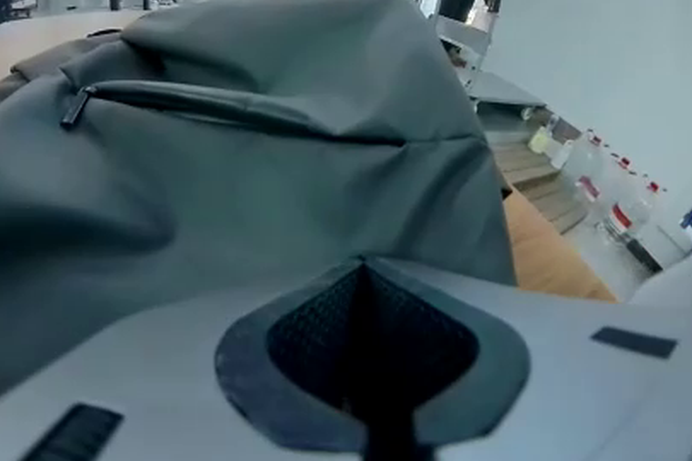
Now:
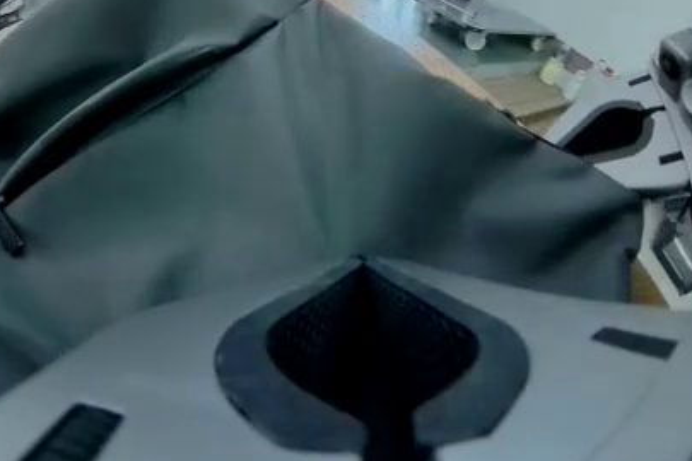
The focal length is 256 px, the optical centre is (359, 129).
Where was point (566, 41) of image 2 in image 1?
[555, 112]
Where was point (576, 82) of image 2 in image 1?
[564, 151]
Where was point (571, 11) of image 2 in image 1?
[561, 82]
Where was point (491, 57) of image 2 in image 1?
[482, 124]
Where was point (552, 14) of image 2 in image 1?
[542, 85]
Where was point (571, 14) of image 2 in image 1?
[561, 85]
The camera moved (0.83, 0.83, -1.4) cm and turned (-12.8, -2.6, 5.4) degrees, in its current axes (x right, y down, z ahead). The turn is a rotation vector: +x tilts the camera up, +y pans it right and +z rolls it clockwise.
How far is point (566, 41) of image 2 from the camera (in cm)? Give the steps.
Same point in image 1: (555, 112)
Lens distortion: too large to triangulate
Depth ≈ 169.9 cm
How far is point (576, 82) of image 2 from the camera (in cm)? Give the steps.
Same point in image 1: (564, 151)
Lens distortion: too large to triangulate
Depth ≈ 146.7 cm
